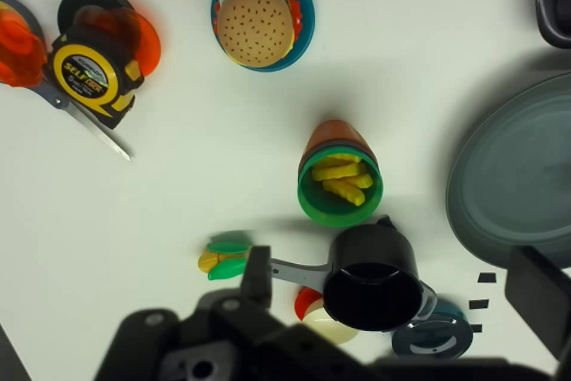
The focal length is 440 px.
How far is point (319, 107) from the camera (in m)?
0.478
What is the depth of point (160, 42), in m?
0.445
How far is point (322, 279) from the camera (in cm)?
52.0
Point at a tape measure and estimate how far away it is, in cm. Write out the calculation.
Pixel: (92, 66)
Edge pixels: (72, 98), (119, 43)
Size in pixels = sqrt((119 - 72)^2 + (98 - 43)^2) = 72 px
Actual size ≈ 6.9 cm
Distance from the camera = focal length * actual size / size in pixels = 440 * 6.9 / 72 = 42.2 cm
